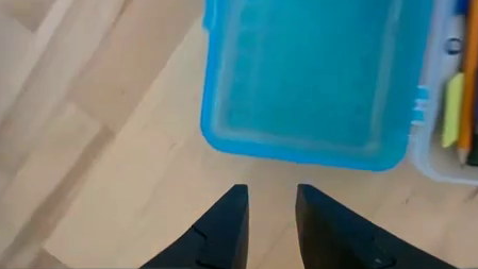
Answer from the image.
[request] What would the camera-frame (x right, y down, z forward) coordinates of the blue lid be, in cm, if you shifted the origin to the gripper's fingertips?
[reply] 4.7, -11.1, 13.3
